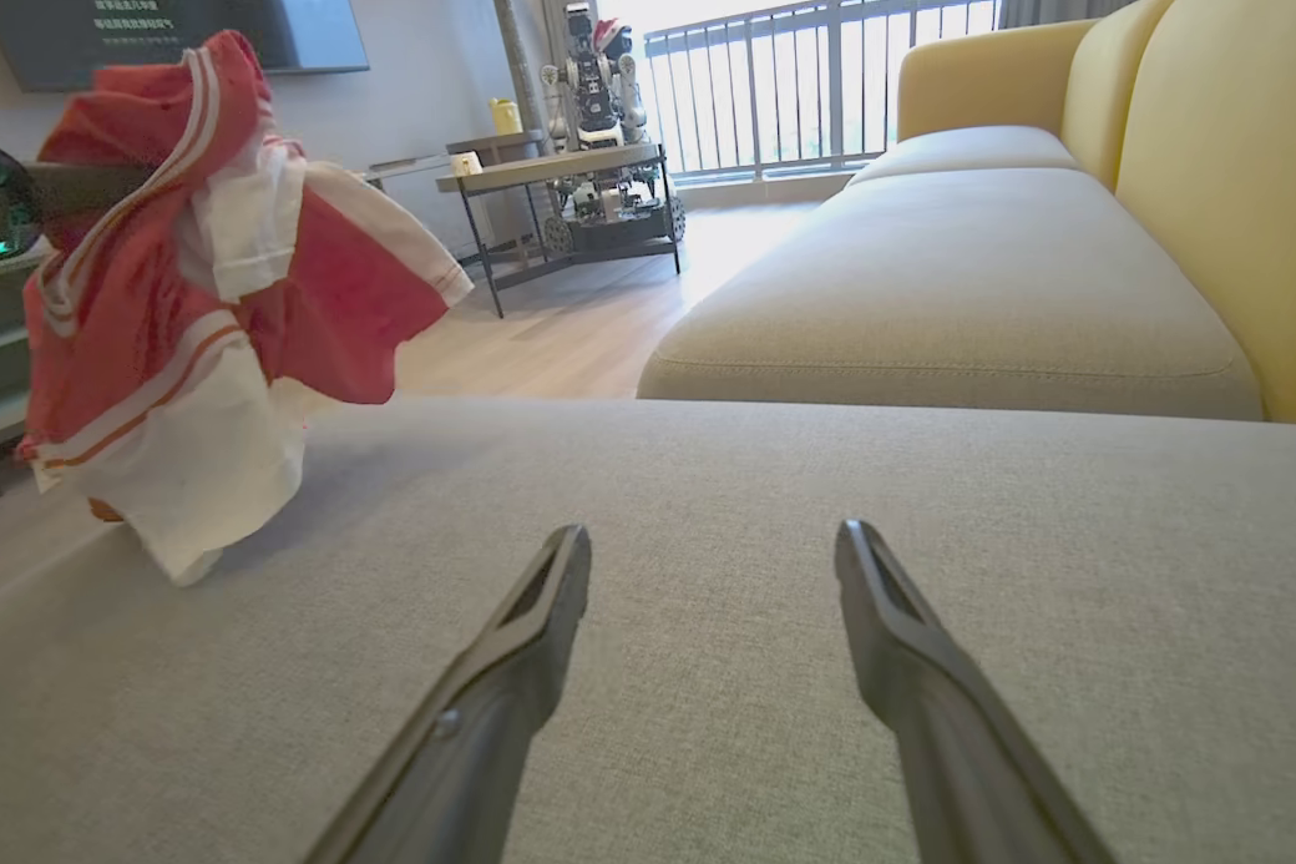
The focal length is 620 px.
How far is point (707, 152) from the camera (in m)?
3.469
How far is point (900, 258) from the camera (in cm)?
74.5
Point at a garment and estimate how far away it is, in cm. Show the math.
Location: (256, 274)
Edge pixels: (25, 454), (317, 162)
Apparent size = sqrt((317 - 25)^2 + (454 - 162)^2) = 413 px
Real size: about 20.1 cm
Depth = focal length * real size / apparent size = 620 * 20.1 / 413 = 30.2 cm
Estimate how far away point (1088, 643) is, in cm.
19.4
